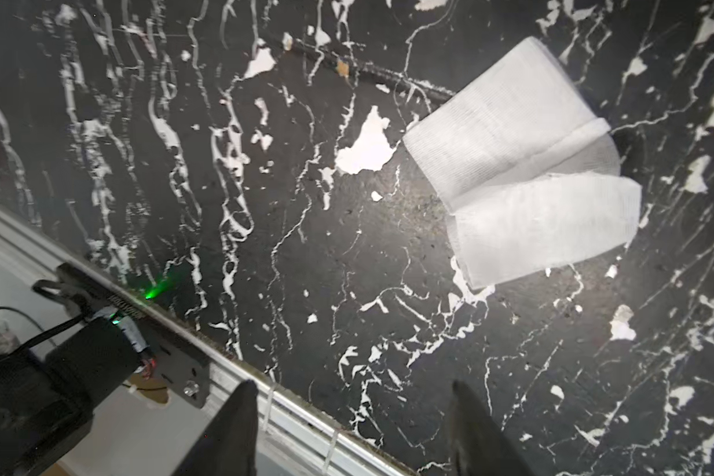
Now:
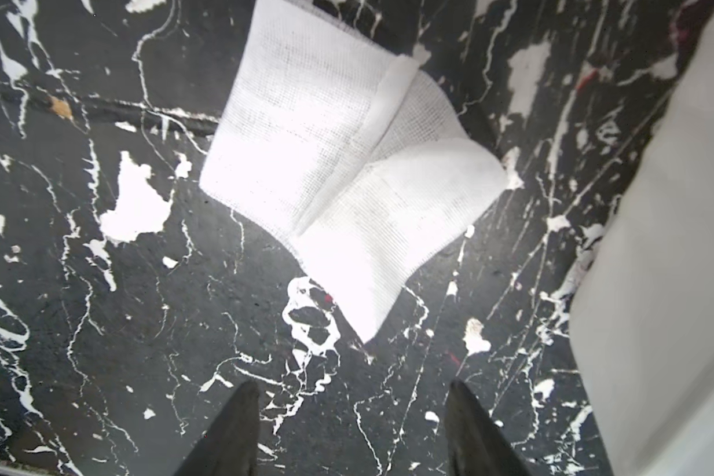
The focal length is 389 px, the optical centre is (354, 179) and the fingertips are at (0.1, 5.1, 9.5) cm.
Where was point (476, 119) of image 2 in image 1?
[673, 126]
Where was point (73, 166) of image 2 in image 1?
[334, 110]
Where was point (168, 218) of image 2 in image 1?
[388, 162]
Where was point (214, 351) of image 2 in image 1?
[384, 277]
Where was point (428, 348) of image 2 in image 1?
[573, 322]
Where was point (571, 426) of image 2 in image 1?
[702, 445]
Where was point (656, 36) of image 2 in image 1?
out of view
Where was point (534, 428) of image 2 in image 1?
[661, 435]
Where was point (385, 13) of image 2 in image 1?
[615, 31]
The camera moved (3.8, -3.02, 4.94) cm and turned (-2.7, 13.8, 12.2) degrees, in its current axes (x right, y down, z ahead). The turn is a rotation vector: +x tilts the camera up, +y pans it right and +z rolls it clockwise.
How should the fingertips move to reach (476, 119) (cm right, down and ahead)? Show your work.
Match in image 1: (673, 126)
Lens distortion: small
With the camera's turn undone = (673, 126) rotated by (2.7, -13.8, -12.2) degrees = (526, 67)
Parallax in y = 67 − 119 = -52 px
Pixels from centre = 67 − 179 = -112 px
Depth = (focal length × move down − pixels from centre × move ahead) / parallax = (389 × (-3.02) − (-112) × 4.94) / (-52) = (-1174.78 − (-553.28)) / (-52) = -621.5 / (-52) = 12.0 cm
Right of the camera = (x − centre x) × depth / focal length = (476 − 354) × 12.0 / 389 = 3.8 cm
Down from the camera = (y − centre y) × depth / focal length = (119 − 179) × 12.0 / 389 = -1.9 cm
Offset = (right, down, depth) − fingertips = (3.8, -1.9, 12.0) − (0.1, 5.1, 9.5) = (3.7, -7.0, 2.5) cm
Between the fingers? no
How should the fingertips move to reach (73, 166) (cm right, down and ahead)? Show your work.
Match in image 1: (334, 110)
Lens distortion: small
With the camera's turn undone = (334, 110) rotated by (2.7, -13.8, -12.2) degrees = (220, 104)
Parallax in x = 220 − 73 = 147 px
Pixels from centre = 220 − 354 = -134 px
Depth = (focal length × move right − pixels from centre × move ahead) / parallax = (389 × 3.8 − (-134) × 4.94) / 147 = (1478.2 − (-661.96)) / 147 = 2140.16 / 147 = 14.6 cm
Right of the camera = (x − centre x) × depth / focal length = (73 − 354) × 14.6 / 389 = -10.5 cm
Down from the camera = (y − centre y) × depth / focal length = (166 − 179) × 14.6 / 389 = -0.5 cm
Offset = (right, down, depth) − fingertips = (-10.5, -0.5, 14.6) − (0.1, 5.1, 9.5) = (-10.6, -5.6, 5.1) cm
Between the fingers? no
